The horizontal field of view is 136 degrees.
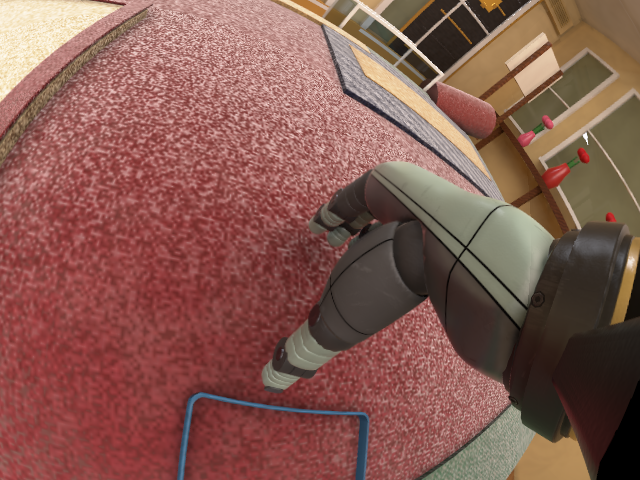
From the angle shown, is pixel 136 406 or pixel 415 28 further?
pixel 415 28

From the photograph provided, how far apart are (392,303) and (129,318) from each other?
0.173 meters

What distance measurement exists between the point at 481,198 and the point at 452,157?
868mm

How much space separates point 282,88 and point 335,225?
315mm

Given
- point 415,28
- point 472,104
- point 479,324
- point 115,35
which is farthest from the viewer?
point 415,28

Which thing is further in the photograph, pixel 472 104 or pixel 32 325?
pixel 472 104

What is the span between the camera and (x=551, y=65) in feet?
4.045

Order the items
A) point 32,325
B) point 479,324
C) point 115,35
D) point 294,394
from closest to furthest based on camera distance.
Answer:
point 479,324 → point 32,325 → point 294,394 → point 115,35

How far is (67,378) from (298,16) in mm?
1116

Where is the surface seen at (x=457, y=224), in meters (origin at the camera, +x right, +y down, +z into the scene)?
(0.042, -0.005, 0.075)

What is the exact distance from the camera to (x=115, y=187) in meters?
0.180

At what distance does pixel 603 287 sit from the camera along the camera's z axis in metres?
0.032

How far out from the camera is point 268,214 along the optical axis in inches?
10.48

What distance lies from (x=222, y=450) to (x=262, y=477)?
0.129 ft

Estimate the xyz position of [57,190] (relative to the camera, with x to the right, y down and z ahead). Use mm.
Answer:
(-218, -41, 144)

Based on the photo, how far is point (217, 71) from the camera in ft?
1.077

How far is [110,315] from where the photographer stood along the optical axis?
0.467 ft

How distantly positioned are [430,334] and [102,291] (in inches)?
14.52

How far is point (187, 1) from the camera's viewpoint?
0.396m

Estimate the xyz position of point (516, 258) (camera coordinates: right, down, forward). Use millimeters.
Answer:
(50, 5, 56)

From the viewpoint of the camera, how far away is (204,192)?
23.3 centimetres

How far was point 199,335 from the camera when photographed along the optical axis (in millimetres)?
176

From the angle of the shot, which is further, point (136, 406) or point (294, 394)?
point (294, 394)
